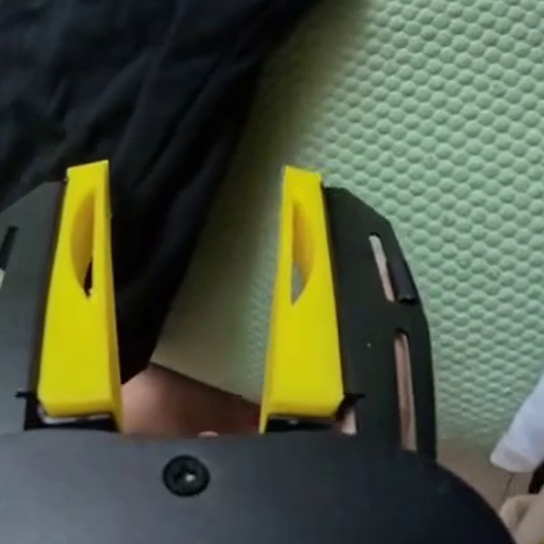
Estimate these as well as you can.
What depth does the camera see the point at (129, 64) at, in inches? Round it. That's 9 inches.
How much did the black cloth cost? The photo can't show that.
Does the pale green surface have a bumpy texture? Yes, it is covered in small raised bumps.
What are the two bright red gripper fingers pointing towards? The gripper fingers are yellow, not red, and they point towards the top of the photo.
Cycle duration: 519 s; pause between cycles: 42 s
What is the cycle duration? 519 s
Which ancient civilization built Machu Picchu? The Inca
